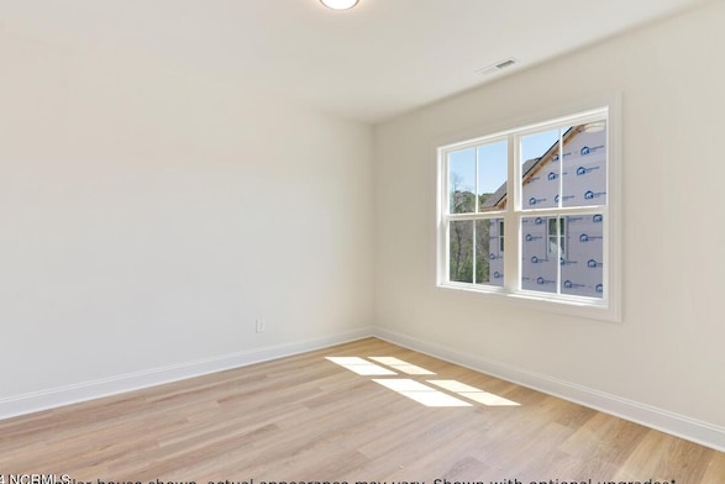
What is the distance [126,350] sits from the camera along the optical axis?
2.85m

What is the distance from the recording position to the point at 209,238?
3233 mm

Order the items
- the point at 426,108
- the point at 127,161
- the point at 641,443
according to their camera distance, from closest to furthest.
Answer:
the point at 641,443
the point at 127,161
the point at 426,108

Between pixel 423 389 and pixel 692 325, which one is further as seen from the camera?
pixel 423 389

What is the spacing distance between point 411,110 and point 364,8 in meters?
1.84

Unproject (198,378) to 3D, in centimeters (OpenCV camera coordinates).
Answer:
(-143, 118, 312)

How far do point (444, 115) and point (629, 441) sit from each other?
2.97 metres

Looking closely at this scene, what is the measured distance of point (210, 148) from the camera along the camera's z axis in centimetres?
322

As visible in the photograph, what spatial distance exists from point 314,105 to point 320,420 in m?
2.98

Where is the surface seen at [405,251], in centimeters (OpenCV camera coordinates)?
(48, 10, 411)

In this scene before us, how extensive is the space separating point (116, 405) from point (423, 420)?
2196 millimetres

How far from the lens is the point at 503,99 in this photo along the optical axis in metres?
3.16

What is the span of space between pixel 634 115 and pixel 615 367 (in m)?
1.70

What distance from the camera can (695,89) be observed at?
2.21 m

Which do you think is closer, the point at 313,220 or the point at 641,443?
the point at 641,443

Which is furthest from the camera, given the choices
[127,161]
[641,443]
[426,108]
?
[426,108]

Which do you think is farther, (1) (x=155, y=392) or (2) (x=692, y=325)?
(1) (x=155, y=392)

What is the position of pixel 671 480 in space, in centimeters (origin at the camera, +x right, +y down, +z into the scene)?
(156, 121, 187)

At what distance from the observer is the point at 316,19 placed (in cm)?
228

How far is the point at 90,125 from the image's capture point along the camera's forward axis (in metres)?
2.68

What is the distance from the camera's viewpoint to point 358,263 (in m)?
4.38

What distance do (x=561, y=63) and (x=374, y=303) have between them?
10.0 ft

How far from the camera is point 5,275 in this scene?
2.40 m
